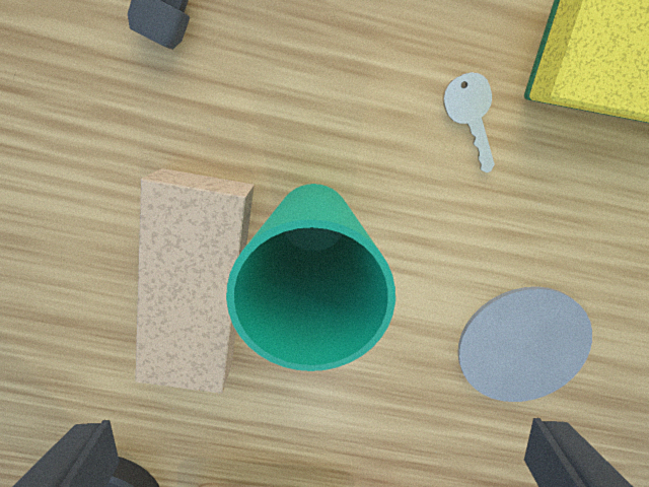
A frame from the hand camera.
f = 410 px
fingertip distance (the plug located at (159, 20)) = 21 centimetres
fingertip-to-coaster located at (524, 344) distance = 24 centimetres
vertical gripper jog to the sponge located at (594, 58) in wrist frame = 9 centimetres up
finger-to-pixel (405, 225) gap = 19 centimetres
